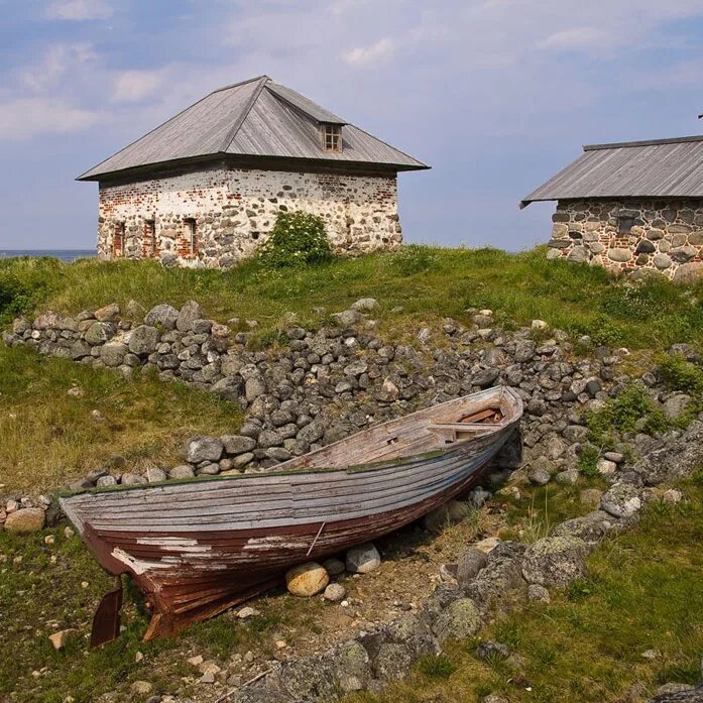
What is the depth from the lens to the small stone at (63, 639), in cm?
839.1
